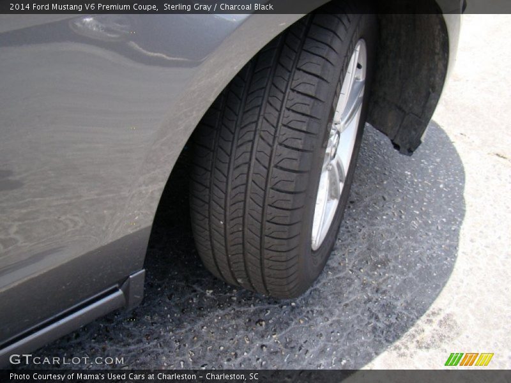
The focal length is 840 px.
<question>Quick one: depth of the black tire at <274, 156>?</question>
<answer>I'd say 66.4 in.</answer>
